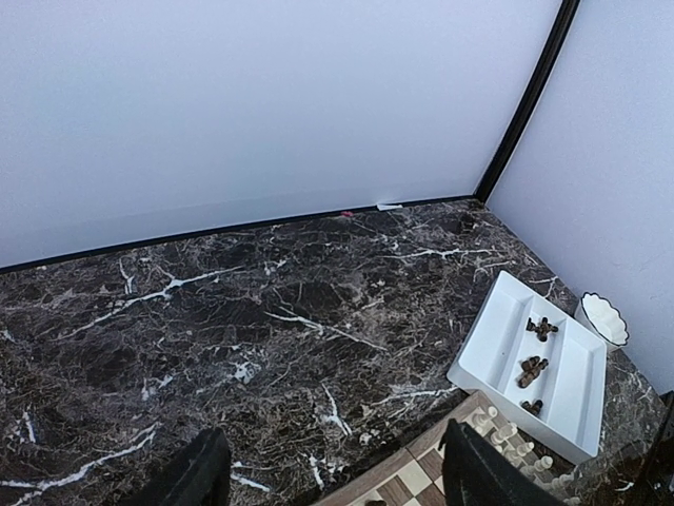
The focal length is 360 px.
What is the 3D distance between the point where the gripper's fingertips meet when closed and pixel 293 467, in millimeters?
292

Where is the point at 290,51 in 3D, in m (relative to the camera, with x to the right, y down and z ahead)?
(-0.052, -0.281, 0.445)

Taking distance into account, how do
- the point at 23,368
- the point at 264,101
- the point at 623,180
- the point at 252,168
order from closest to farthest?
the point at 23,368, the point at 264,101, the point at 252,168, the point at 623,180

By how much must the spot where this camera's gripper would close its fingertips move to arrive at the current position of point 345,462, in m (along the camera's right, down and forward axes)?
(0.017, 0.170, 0.254)

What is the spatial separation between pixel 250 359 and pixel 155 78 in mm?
369

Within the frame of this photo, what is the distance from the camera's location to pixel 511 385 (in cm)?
46.5

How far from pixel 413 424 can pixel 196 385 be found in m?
0.259

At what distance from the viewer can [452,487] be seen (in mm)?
83

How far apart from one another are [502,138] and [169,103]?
789mm

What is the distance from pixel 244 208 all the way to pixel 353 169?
0.213 m

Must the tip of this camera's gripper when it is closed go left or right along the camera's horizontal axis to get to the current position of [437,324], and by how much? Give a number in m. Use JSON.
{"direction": "right", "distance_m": 0.164}

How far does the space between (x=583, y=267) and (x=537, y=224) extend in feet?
0.548

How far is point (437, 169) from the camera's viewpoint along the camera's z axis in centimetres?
78.2

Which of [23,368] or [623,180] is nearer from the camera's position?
[23,368]

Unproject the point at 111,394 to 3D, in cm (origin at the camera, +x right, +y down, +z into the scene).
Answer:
(-24.1, 15.5, 33.1)

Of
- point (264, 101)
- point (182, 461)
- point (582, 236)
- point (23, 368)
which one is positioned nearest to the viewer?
point (182, 461)

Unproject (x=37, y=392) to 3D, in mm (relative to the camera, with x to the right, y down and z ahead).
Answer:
(-331, 157, 298)

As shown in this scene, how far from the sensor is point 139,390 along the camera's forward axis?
346 millimetres

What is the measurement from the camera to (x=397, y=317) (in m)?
0.521

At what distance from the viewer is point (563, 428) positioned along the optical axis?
417 millimetres

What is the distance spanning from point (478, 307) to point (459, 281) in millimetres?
60

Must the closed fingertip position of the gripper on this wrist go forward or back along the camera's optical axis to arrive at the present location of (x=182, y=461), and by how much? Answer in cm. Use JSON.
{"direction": "back", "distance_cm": 2.1}

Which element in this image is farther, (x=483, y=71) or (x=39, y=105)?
(x=483, y=71)

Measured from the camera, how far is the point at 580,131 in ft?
2.185

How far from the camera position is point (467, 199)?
0.863 metres

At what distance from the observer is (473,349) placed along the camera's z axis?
0.503 metres

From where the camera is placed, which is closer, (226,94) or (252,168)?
(226,94)
